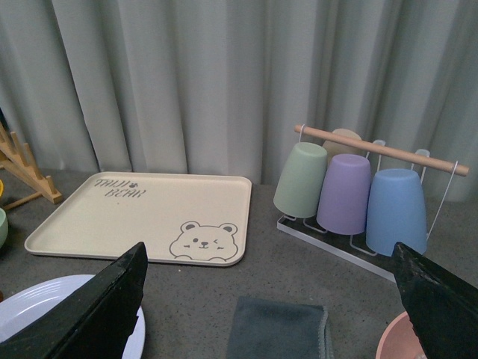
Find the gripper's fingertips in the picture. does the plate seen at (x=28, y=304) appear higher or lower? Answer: Lower.
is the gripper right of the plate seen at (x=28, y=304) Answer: Yes.
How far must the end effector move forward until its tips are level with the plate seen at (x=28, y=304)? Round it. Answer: 18 centimetres.
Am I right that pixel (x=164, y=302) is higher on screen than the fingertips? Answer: No.
